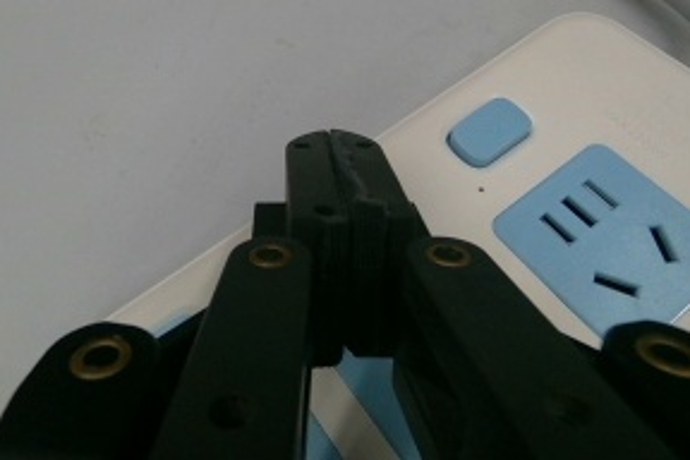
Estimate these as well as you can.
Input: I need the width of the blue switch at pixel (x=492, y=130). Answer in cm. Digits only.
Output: 1.1
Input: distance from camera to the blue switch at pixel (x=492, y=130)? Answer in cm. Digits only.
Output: 11.1
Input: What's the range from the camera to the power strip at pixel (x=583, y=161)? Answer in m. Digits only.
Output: 0.106
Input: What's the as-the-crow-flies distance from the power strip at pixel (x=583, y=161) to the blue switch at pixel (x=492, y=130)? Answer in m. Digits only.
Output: 0.019
